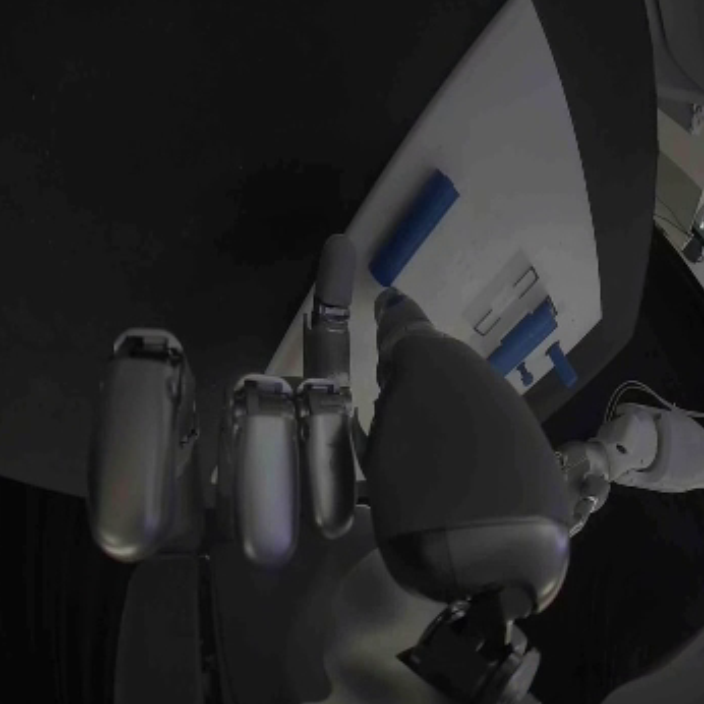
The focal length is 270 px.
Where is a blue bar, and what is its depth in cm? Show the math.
Position in the image: (414, 224)
Edge pixels: (375, 278), (449, 178)
Apparent size = √((449 − 375)² + (278 − 178)²) = 124 px
Actual size ≈ 5.1 cm
Depth = focal length × actual size / apparent size = 270 × 5.1 / 124 = 11.1 cm
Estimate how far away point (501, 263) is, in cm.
16.9
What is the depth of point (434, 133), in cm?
10.2
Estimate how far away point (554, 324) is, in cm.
18.3
